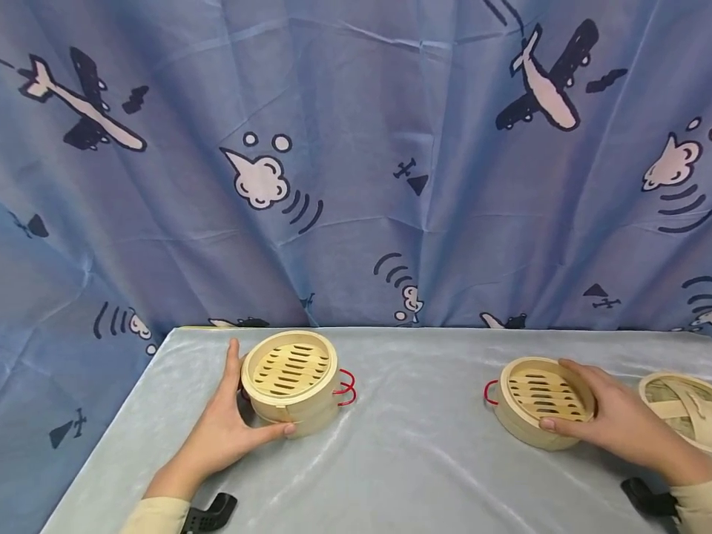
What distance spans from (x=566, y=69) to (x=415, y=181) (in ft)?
0.736

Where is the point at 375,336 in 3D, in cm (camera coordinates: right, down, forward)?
(3.6, 14.1, 65.1)

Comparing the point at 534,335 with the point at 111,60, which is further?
the point at 534,335

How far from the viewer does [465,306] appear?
25.12 inches

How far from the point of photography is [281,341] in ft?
1.811

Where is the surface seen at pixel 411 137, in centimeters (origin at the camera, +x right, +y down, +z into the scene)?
(7.2, -18.6, 45.8)

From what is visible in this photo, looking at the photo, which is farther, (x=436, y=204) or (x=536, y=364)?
(x=536, y=364)

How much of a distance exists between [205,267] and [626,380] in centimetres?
73.1

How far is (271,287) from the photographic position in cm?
61.9

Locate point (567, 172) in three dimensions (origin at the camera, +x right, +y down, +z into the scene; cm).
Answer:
(29.1, -14.4, 47.8)

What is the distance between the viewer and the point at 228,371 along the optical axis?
1.568ft

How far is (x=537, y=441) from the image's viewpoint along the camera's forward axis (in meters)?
0.472

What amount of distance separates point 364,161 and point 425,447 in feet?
1.482

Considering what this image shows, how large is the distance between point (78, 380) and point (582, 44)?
31.22 inches

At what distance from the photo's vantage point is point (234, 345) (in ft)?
1.584

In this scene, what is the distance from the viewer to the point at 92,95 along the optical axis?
44.3 centimetres

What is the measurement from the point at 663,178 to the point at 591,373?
31.3cm

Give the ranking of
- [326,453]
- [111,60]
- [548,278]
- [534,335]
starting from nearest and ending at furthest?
[111,60] < [326,453] < [548,278] < [534,335]

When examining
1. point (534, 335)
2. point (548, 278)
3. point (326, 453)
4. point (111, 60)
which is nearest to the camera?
point (111, 60)

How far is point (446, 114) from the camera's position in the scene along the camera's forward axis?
42.6 centimetres

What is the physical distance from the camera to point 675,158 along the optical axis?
1.489 ft

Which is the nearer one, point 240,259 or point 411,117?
point 411,117

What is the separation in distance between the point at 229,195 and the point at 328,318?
0.313m
